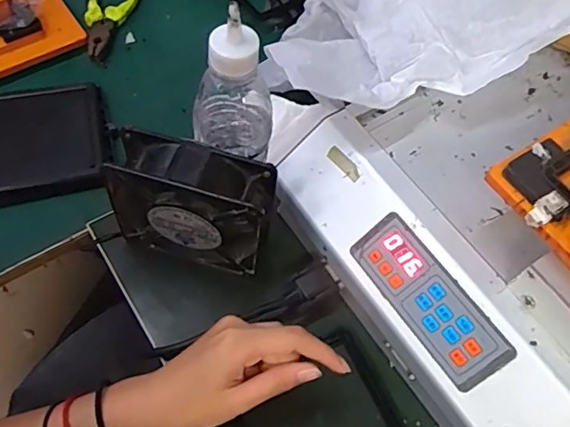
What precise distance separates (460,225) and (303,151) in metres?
0.13

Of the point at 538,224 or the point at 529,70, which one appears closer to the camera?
the point at 538,224

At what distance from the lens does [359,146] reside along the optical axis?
0.39 metres

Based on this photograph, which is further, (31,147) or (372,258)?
(31,147)

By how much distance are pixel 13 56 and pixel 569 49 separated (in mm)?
532

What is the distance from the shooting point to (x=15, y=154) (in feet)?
1.63

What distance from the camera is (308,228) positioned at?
1.328ft

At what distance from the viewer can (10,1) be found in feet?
1.79

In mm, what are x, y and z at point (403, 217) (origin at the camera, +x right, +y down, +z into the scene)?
(81, 3, 368)

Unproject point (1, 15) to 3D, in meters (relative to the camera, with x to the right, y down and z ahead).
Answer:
(-0.291, -0.204, 0.535)

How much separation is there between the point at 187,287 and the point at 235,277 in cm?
4.2

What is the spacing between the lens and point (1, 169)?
0.48 m

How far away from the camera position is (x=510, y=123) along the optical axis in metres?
0.41

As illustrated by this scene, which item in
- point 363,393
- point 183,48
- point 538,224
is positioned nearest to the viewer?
point 538,224

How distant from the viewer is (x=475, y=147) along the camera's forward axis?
0.40 m

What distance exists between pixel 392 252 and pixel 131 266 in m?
0.23

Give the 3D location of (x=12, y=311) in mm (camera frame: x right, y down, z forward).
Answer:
(-606, 217, 1167)

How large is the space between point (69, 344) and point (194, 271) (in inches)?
7.75

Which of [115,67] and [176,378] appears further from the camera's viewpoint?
[115,67]

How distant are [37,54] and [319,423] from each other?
46.5 centimetres

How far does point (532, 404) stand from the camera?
32.3 cm

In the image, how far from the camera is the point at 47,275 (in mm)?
1191

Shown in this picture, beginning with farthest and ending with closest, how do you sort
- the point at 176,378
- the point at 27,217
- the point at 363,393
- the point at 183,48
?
the point at 183,48, the point at 27,217, the point at 363,393, the point at 176,378
